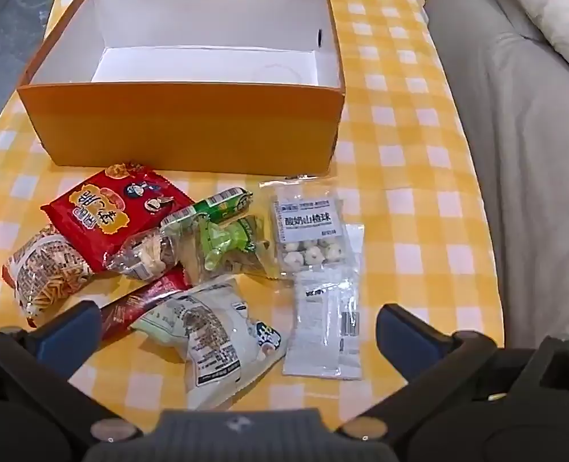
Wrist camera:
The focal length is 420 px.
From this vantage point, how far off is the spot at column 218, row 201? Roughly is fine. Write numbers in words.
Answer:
Thirty-eight centimetres
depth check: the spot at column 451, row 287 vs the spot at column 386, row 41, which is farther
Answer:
The spot at column 386, row 41
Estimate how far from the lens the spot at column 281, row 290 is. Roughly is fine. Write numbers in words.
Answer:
Thirty-seven centimetres
